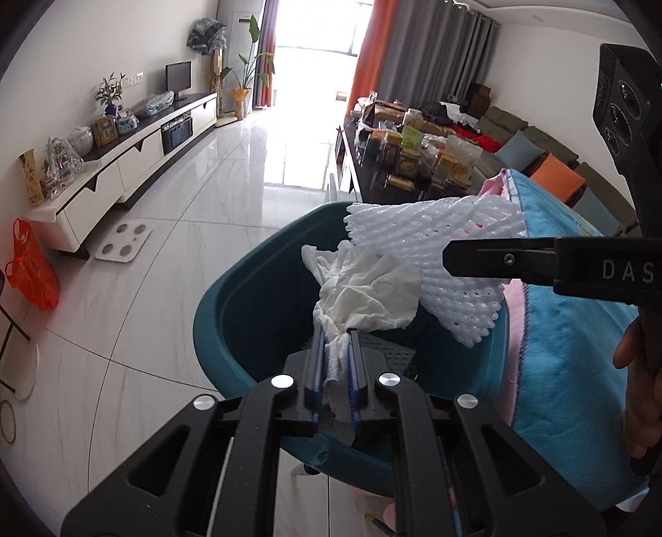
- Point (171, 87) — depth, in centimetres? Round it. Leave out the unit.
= 155
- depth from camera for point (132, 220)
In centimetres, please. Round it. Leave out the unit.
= 110
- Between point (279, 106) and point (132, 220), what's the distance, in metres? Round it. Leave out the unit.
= 3.02
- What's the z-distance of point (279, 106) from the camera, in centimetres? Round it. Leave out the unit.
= 320
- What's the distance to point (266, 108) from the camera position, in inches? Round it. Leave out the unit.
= 121
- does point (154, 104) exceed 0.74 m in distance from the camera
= Yes
